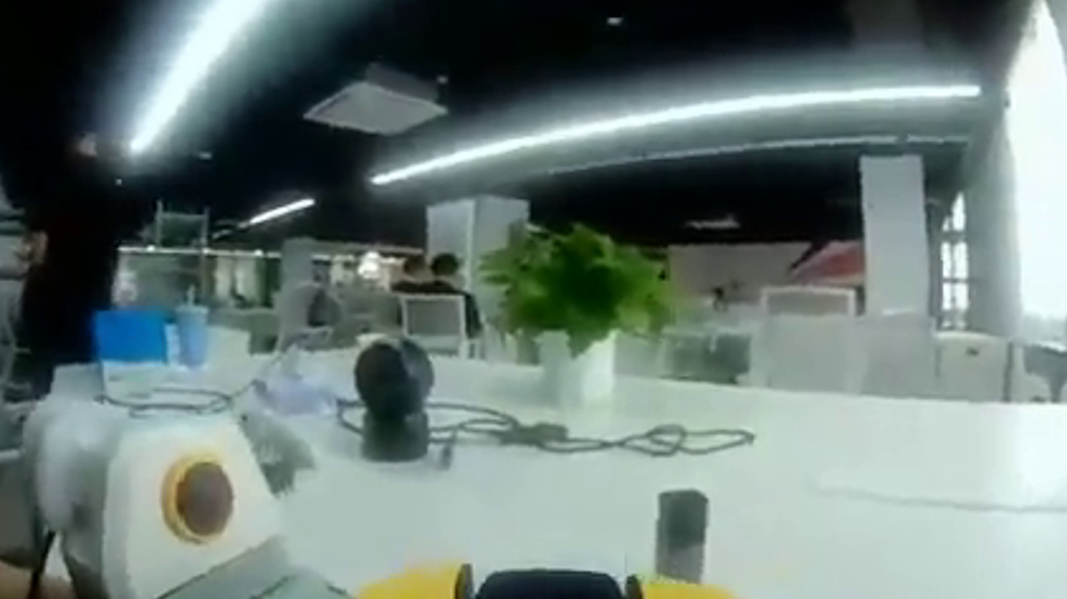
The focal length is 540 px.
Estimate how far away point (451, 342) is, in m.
3.341
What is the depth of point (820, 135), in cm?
396.6
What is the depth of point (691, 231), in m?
4.768
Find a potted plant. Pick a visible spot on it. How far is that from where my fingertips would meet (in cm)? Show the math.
Where the fingertips would meet: at (615, 536), depth ≈ 12.8 cm
Potted plant: at (577, 286), depth ≈ 88.2 cm
Forward = object depth - fingertip depth = 88.2 - 12.8 = 75.4 cm
Right of the fingertips ≈ 0.1 cm
Down from the fingertips ≈ -10.5 cm
Distance = √(forward² + right² + down²) = √(75.4² + 0.1² + (-10.5)²) = 76.1 cm
